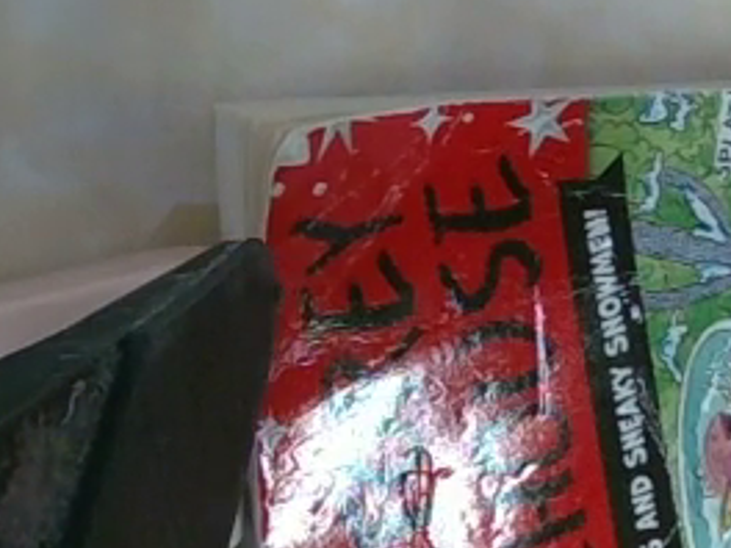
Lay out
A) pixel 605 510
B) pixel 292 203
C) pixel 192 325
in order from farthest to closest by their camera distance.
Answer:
pixel 605 510 → pixel 292 203 → pixel 192 325

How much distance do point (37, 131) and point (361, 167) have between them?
47 mm

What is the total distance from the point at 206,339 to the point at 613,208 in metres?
0.075

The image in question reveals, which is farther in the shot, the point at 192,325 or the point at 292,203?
the point at 292,203

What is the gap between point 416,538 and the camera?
183mm

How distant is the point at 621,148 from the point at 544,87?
2.6 centimetres

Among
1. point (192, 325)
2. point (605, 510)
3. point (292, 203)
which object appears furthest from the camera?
point (605, 510)

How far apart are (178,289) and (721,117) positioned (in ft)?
0.310

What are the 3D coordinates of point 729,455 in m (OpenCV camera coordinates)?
(0.061, 0.031, 0.198)

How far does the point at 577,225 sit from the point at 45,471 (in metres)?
0.101

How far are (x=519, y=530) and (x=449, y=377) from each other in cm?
2.8

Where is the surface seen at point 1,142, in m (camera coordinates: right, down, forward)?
(-0.050, -0.019, 0.180)

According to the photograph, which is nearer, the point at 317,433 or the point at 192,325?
the point at 192,325

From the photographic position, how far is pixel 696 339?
0.629ft

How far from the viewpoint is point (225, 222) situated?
188mm

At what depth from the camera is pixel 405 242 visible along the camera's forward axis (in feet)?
0.568

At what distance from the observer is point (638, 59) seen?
0.204m

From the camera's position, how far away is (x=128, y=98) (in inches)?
7.21

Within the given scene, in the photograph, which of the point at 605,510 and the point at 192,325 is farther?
the point at 605,510

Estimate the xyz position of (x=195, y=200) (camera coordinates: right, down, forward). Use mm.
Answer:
(-25, -11, 188)

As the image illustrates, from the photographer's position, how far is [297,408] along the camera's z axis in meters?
0.174

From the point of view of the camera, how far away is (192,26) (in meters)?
0.184

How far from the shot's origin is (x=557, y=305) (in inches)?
7.21
